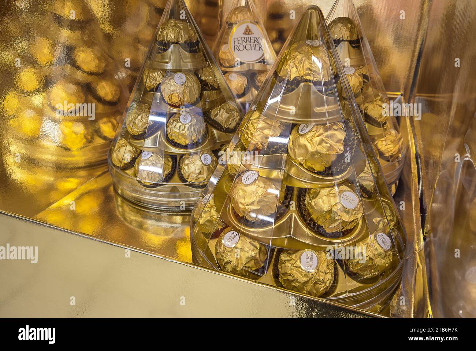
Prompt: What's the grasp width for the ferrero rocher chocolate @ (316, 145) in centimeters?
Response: 3.3

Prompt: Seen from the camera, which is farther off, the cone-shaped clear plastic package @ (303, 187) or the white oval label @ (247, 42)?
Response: white oval label

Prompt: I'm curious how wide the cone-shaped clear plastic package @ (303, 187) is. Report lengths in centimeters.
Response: 10.4

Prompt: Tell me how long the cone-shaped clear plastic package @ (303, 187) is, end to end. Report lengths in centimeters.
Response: 16.2

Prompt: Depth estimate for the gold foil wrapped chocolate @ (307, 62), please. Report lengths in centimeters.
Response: 34.2

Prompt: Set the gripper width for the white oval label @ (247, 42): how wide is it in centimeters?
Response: 3.2

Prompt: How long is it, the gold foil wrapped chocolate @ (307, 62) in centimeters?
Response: 3.1

